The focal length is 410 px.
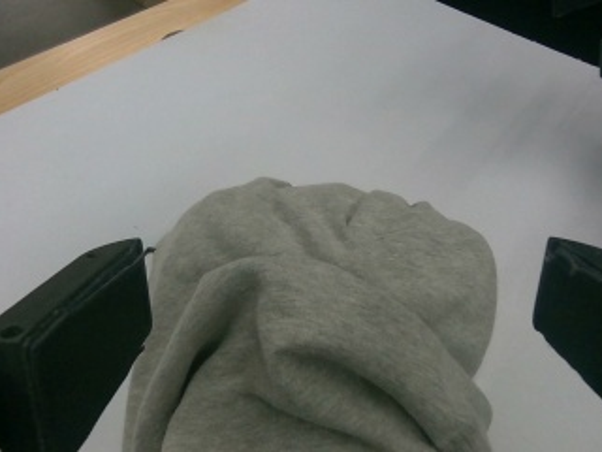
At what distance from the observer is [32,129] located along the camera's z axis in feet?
1.077

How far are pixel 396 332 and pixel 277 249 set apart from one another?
58 millimetres

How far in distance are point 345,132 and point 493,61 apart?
196 millimetres

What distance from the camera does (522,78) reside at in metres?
0.396

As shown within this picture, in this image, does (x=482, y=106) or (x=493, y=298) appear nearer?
(x=493, y=298)

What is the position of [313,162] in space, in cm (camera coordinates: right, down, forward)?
(1.0, -4.9, 31.9)

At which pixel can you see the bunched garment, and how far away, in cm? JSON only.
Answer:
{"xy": [322, 311], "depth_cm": 12.0}

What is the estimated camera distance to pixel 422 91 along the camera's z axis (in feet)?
1.239

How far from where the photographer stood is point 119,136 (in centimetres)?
32.8

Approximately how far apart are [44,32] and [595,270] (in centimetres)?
189.7

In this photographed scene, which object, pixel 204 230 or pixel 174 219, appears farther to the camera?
pixel 174 219

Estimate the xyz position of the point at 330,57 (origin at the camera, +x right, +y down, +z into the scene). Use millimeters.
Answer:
(29, -167, 403)

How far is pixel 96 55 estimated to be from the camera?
424 millimetres

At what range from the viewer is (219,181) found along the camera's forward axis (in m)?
0.304

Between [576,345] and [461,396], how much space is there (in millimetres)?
57

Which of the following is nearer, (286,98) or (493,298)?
(493,298)

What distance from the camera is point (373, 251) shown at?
0.159 m

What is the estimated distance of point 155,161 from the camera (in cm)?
31.3
